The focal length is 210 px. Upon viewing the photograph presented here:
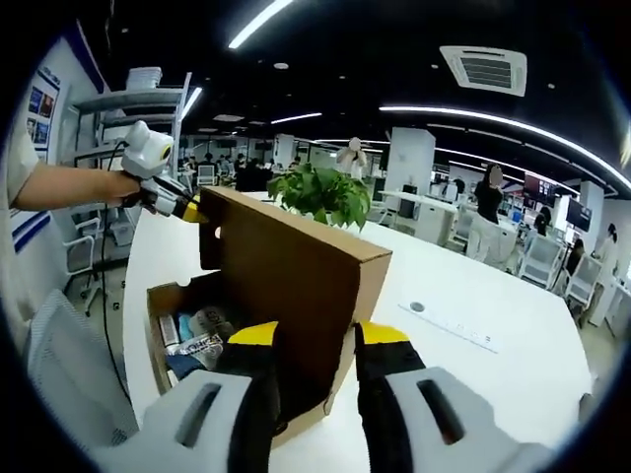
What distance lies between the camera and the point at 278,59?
7.541 ft

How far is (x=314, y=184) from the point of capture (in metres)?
0.636

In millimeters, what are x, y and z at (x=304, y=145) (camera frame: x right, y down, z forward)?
(-363, -2522, 5604)

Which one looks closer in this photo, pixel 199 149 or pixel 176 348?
pixel 176 348

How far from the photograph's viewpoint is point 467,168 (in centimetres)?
479.9

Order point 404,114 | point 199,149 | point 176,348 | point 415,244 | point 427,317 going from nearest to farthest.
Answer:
point 176,348 → point 427,317 → point 415,244 → point 404,114 → point 199,149

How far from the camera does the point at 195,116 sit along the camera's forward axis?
455.7cm

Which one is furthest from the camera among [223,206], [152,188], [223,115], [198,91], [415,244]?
[223,115]

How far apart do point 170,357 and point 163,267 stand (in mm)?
397

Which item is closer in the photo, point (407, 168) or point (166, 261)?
point (166, 261)

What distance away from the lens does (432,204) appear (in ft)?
8.906

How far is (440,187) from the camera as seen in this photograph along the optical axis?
4791mm

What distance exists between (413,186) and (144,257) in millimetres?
5469

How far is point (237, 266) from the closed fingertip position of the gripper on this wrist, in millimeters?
204

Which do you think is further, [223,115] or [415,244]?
[223,115]

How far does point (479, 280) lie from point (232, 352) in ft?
2.724

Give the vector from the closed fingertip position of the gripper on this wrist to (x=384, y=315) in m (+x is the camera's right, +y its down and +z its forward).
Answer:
(0.137, 0.128, 0.290)

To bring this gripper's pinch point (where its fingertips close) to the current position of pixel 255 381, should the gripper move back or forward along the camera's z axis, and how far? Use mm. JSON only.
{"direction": "back", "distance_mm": 69}

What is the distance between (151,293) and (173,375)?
16.7 cm

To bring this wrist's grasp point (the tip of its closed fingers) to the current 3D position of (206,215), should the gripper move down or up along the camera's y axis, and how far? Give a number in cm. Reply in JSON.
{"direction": "up", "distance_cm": 8.4}

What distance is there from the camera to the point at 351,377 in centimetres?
26.3

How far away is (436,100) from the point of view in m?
2.808

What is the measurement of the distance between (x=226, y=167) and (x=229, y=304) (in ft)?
19.864

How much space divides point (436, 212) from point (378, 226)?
6.979 ft

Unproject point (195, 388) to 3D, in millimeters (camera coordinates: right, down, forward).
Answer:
(-41, 53, 46)

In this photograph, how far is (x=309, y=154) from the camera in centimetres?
567.5

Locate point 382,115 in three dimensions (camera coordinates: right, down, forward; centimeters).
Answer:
(169.5, -305.1, 460.3)
